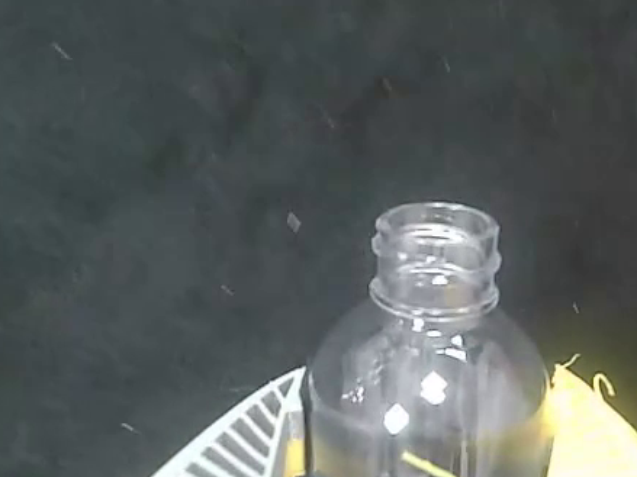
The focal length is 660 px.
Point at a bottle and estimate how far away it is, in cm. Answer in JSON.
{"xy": [425, 373], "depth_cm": 11.1}
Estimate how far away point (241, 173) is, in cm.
17.3
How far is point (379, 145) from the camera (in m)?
0.170
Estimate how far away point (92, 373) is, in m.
0.179
